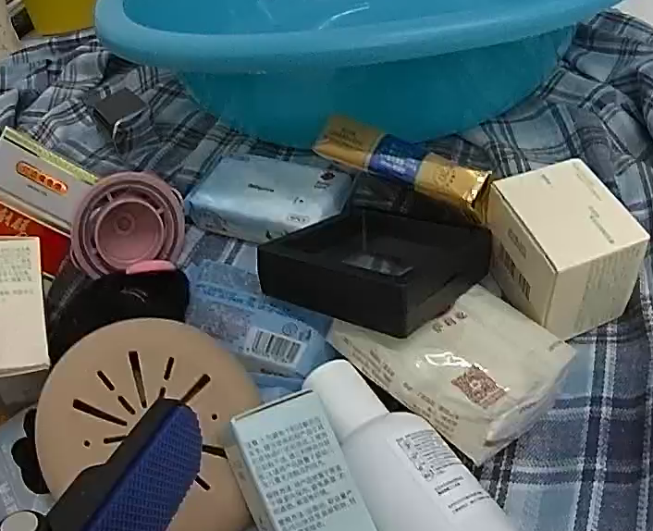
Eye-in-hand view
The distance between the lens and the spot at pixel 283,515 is 0.140 m.
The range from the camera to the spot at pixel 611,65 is 0.322 m.
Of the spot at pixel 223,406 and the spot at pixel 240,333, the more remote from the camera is the spot at pixel 240,333.
